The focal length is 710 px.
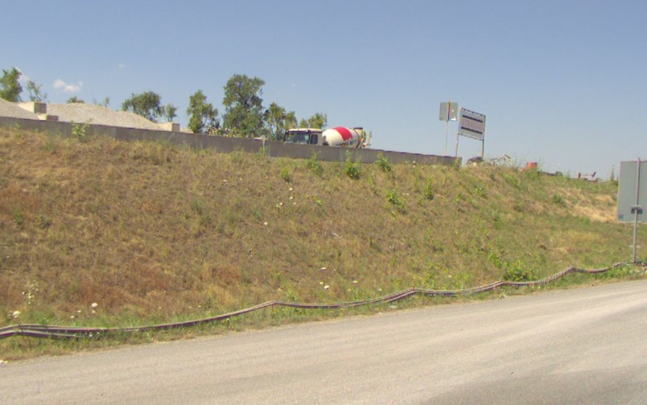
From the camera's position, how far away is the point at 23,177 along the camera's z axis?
13.9m

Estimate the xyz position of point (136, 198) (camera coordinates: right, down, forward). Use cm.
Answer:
(-411, -8, 1521)

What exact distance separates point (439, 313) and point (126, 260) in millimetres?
5775

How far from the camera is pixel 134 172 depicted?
16200 millimetres

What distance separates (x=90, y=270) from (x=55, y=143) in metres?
4.58

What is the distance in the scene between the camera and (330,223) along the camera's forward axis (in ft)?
62.0

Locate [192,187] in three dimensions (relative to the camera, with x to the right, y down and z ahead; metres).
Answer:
(-3.20, -0.35, 16.92)

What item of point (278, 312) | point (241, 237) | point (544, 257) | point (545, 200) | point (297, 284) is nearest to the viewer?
point (278, 312)

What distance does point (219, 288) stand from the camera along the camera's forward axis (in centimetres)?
1328

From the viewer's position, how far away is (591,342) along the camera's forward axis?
8.98m

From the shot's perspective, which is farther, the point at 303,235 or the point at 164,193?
the point at 303,235

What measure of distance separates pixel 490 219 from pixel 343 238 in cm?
829

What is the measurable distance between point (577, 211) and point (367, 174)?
40.0 feet

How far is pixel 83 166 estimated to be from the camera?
15332 millimetres

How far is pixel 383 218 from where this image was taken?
20.6 metres

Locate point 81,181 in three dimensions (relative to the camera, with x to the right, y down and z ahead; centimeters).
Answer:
(-519, -43, 1469)

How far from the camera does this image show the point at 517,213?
26.8 metres

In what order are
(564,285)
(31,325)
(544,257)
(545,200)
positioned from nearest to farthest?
(31,325) < (564,285) < (544,257) < (545,200)

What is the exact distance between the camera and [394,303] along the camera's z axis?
12980mm

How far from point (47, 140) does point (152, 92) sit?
62496 mm

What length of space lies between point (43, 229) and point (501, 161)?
74.6 ft

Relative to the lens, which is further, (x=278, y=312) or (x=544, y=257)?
(x=544, y=257)

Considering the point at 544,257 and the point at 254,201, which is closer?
the point at 254,201
